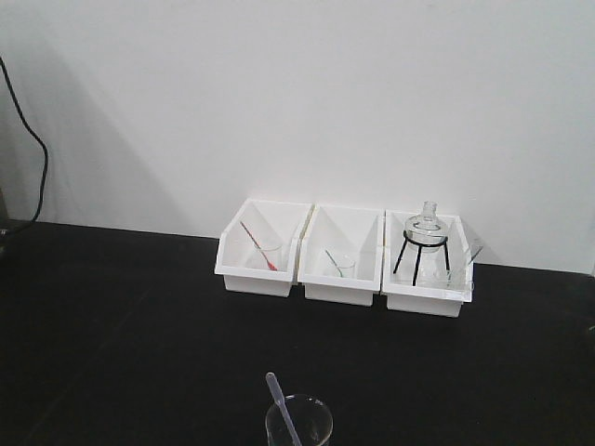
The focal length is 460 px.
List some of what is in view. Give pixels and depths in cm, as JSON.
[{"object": "black wire tripod stand", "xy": [416, 268], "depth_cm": 98.3}, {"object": "glass flask", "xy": [428, 229], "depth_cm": 84.7}, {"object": "black power cable", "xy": [44, 174], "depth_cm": 113.8}, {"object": "red stirring rod", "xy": [271, 267], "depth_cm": 99.2}]
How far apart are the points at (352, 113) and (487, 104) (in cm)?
26.2
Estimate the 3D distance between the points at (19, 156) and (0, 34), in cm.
28.3
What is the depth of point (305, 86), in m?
0.940
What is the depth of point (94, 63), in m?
1.010
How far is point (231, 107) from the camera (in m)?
0.986
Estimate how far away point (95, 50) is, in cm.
99.7
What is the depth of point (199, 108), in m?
1.000
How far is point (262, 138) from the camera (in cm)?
100.3
